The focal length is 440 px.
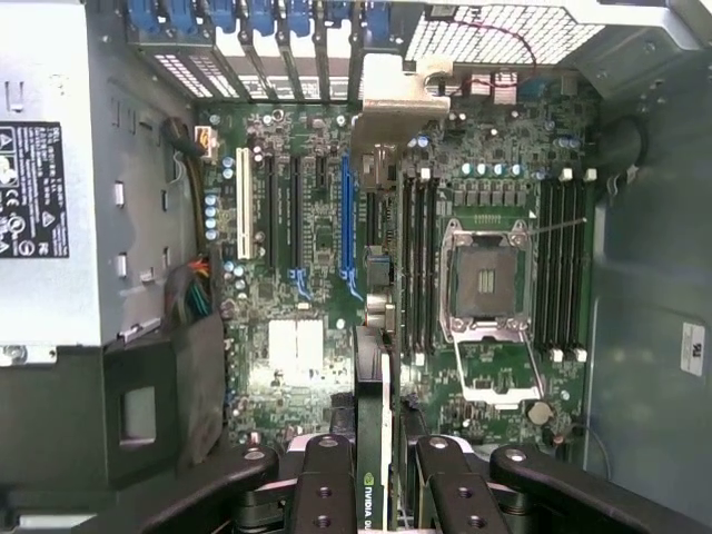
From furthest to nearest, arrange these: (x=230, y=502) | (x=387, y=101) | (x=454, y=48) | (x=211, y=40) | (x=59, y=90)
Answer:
(x=454, y=48), (x=211, y=40), (x=59, y=90), (x=387, y=101), (x=230, y=502)

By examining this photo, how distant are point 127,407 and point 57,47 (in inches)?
7.08

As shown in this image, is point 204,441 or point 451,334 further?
point 451,334

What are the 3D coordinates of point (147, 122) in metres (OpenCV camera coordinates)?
(-0.128, -0.092, 0.267)

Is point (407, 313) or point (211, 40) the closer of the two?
point (211, 40)

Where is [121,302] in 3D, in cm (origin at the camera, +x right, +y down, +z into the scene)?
(-12.7, 1.6, 23.6)

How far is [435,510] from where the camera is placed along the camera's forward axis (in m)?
0.080

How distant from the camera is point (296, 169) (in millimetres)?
349

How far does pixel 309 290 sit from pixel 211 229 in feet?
0.303

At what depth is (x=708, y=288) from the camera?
0.820 ft

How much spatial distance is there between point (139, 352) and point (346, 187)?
0.637 ft

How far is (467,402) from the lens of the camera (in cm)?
37.4

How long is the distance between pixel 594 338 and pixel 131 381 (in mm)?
347

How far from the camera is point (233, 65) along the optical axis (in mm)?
272

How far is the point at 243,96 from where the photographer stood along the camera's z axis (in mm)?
332

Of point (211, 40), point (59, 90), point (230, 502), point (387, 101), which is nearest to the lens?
point (230, 502)

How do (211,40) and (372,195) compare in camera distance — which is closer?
(211,40)

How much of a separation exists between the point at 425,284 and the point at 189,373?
193mm

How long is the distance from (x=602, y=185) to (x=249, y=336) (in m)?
0.314

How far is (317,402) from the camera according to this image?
371 mm

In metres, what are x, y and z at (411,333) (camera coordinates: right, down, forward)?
(0.047, 0.051, 0.365)

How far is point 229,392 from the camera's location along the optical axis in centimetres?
36.7

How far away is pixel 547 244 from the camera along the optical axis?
364mm
